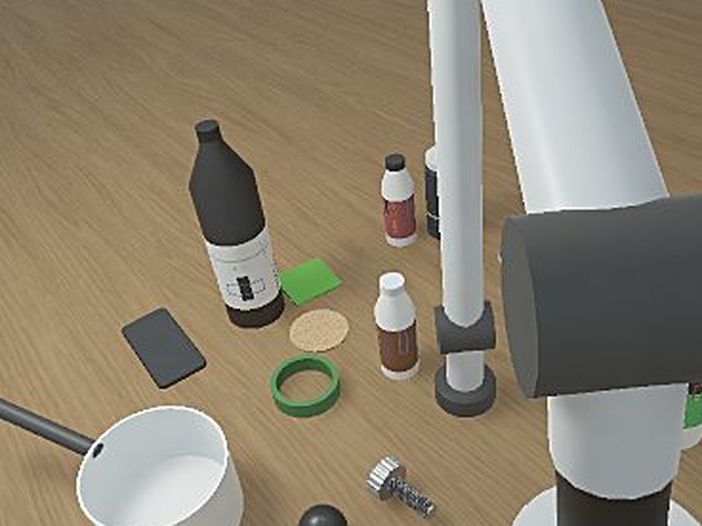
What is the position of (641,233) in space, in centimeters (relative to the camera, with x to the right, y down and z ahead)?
(8.1, -0.8, 21.3)

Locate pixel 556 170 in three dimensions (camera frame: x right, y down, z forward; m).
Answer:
(0.066, -0.029, 0.246)

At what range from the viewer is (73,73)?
1908mm

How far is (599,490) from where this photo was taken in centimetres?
25.5

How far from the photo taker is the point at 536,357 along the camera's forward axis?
21.2cm

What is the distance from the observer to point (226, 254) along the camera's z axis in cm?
100.3

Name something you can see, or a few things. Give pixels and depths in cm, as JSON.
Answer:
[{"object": "pot", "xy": [149, 485], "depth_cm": 88.6}, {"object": "tile", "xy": [308, 281], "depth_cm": 115.5}, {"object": "bolt", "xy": [395, 485], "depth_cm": 81.9}]

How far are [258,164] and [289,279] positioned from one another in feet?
1.203

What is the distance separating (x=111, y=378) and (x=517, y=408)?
1.852ft

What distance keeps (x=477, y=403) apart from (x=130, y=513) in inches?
17.29

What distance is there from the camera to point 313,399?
3.083 feet

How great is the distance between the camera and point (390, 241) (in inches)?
47.45

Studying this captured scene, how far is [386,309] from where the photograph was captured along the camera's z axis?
2.995 feet

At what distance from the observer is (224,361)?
3.428 feet

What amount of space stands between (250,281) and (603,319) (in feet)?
2.800
